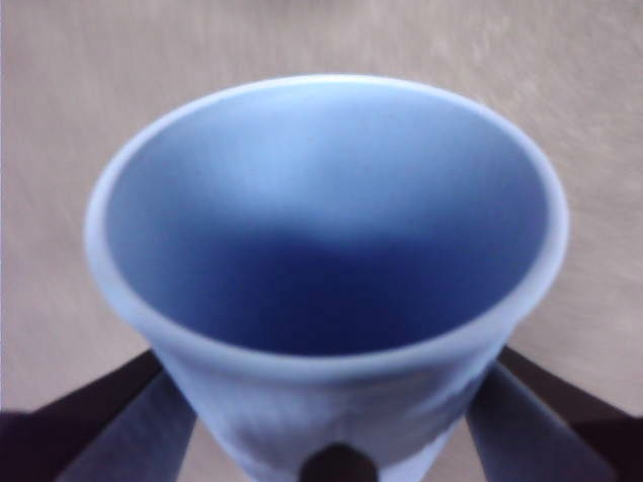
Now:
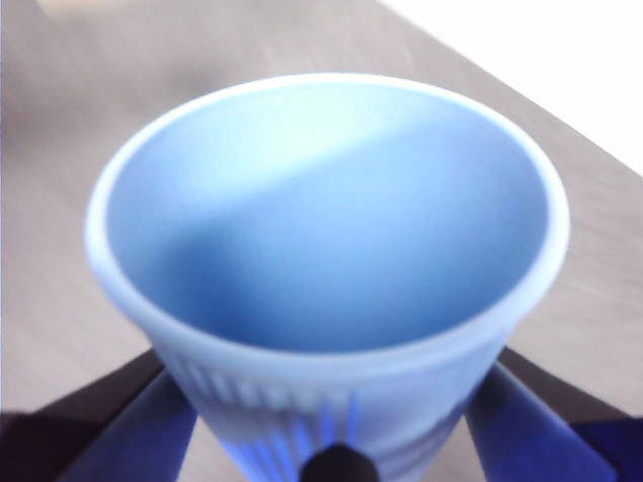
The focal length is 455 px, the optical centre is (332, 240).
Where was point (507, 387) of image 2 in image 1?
on the gripper
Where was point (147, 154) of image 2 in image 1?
moved
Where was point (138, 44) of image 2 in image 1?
out of view
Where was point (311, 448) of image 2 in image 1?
moved
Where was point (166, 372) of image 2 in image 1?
on the gripper
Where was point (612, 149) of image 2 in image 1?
out of view
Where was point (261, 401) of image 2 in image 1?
moved
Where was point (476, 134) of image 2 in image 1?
moved
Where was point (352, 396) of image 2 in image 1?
moved
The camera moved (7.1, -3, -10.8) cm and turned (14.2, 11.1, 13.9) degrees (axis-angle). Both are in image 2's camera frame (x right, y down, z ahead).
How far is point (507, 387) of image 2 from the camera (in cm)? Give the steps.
In image 1: it moves with the camera, so can't triangulate
Estimated depth: about 9.4 cm
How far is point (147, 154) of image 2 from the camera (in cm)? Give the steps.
In image 1: it moved, so can't triangulate
Estimated depth: about 8.7 cm
